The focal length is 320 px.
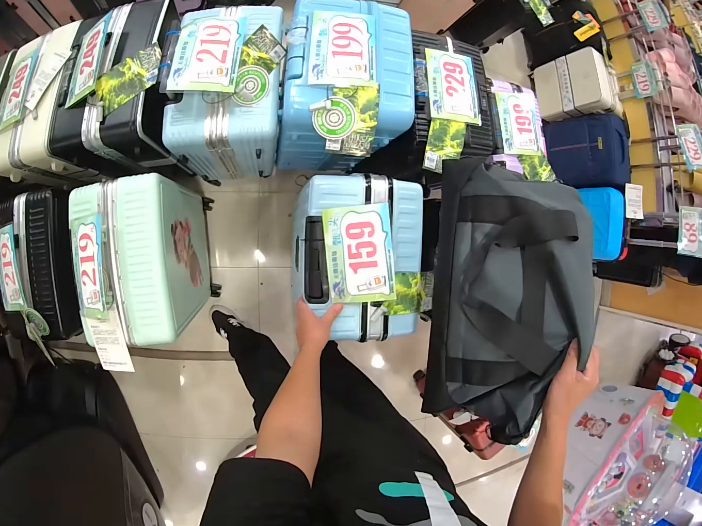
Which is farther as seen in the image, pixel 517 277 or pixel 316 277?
pixel 316 277

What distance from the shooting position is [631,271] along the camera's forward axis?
52.84 inches

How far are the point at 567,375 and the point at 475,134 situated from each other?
2.105 feet

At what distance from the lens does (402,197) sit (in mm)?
712

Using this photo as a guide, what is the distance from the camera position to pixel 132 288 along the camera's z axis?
1.842ft

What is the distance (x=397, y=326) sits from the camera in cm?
72.8

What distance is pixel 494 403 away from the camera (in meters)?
0.498

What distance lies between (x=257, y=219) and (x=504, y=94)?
3.229 ft

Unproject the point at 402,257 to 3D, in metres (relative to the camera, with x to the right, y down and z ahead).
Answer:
(0.116, -0.013, 0.720)

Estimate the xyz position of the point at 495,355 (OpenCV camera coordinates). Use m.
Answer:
(0.236, 0.153, 0.469)

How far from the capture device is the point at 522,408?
42.0 centimetres

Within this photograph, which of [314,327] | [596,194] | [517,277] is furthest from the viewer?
[596,194]

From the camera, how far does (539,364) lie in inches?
16.39

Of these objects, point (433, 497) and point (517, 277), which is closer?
point (433, 497)

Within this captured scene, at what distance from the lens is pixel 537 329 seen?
1.401 feet

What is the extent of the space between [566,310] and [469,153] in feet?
1.685

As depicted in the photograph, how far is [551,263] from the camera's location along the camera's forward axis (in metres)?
0.423

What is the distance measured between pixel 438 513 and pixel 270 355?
2.698 ft

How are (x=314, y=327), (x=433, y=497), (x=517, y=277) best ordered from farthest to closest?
(x=314, y=327) > (x=517, y=277) > (x=433, y=497)

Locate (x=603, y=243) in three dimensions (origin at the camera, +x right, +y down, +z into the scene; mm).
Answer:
(1124, -92, 1085)

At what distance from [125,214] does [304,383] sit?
0.504 m

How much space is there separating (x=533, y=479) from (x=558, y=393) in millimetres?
139
